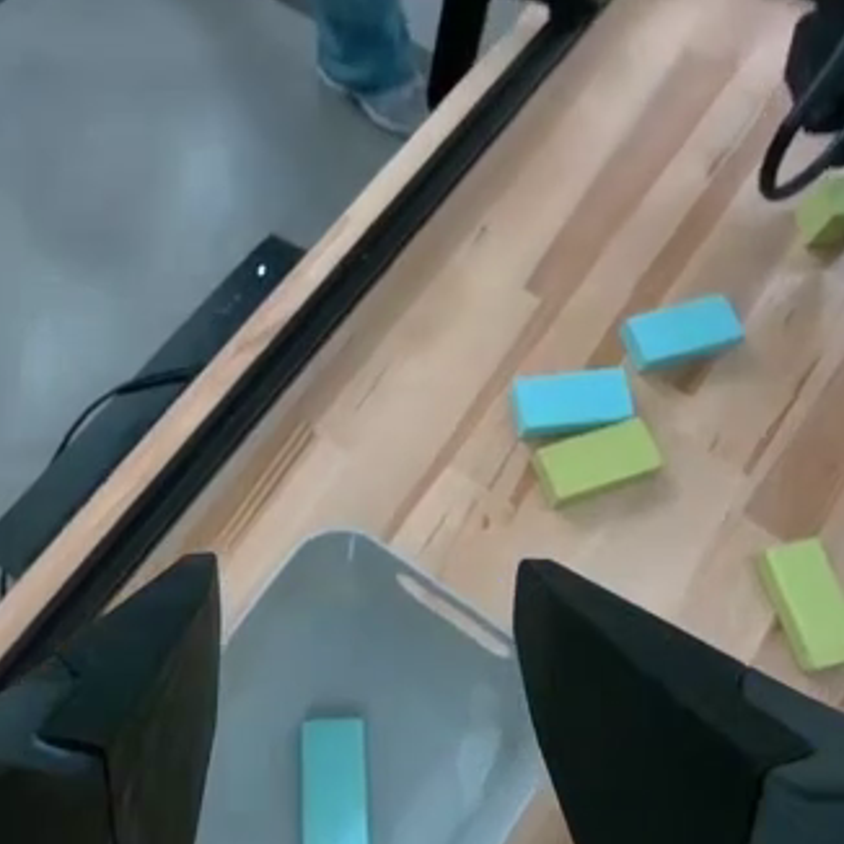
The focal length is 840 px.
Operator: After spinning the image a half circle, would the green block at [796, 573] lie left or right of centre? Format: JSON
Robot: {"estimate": "left"}
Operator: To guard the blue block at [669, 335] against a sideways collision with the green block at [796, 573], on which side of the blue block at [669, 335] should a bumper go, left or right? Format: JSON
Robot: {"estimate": "right"}
